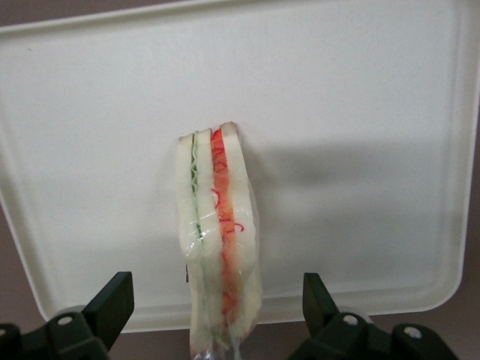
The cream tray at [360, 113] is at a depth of twenty-two centimetres.
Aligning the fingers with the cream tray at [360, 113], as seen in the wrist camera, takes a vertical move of ten centimetres up.
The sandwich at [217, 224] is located three centimetres from the end effector's fingertips.
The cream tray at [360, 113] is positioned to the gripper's right.
